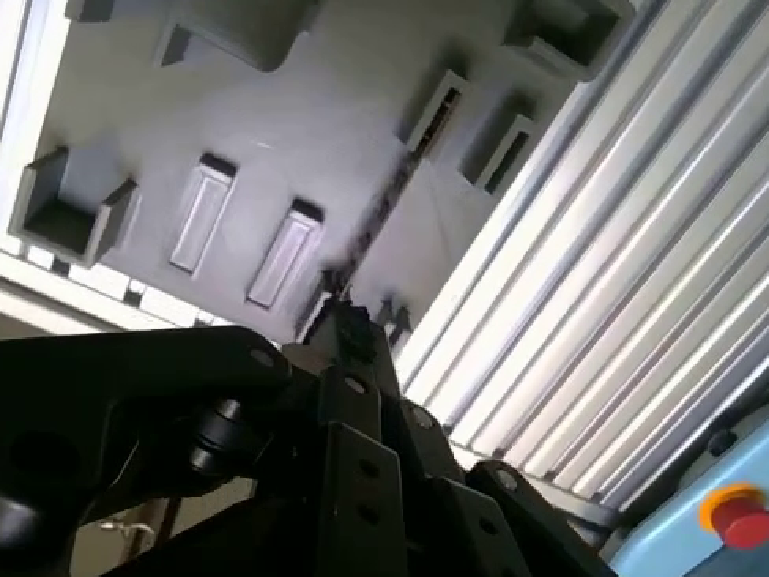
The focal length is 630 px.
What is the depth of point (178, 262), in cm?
31.0
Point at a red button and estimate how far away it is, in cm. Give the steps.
Location: (742, 521)
Edge pixels: (730, 500), (759, 545)
Size in pixels = √((759 - 730)² + (545 - 500)²) = 54 px
Real size ≈ 2.9 cm
Depth = focal length × real size / size in pixels = 630 × 2.9 / 54 = 33.8 cm
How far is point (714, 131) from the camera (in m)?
0.29
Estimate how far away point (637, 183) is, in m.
0.30
